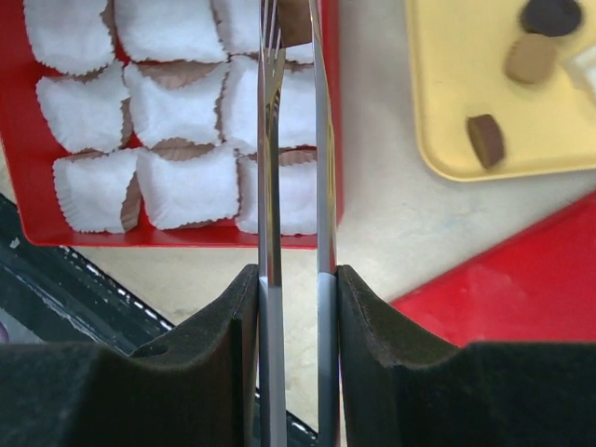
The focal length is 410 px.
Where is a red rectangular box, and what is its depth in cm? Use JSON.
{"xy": [15, 72], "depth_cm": 30.5}
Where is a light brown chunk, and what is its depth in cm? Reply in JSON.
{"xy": [530, 62], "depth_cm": 25.1}
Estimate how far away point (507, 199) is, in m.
0.30
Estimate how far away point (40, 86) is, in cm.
31.9
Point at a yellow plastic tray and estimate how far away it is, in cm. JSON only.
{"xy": [568, 132], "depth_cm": 27.4}
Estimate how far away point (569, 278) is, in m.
0.30
